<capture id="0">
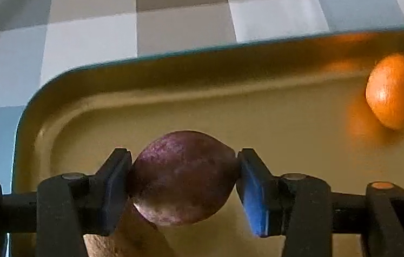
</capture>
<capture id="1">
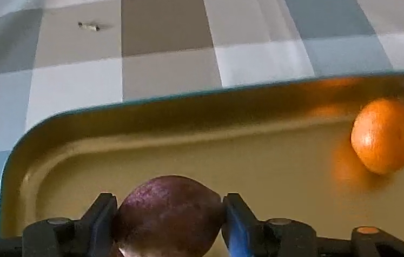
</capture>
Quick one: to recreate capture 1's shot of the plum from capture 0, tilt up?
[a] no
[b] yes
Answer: [b] yes
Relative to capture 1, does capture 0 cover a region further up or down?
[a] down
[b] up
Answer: [a] down
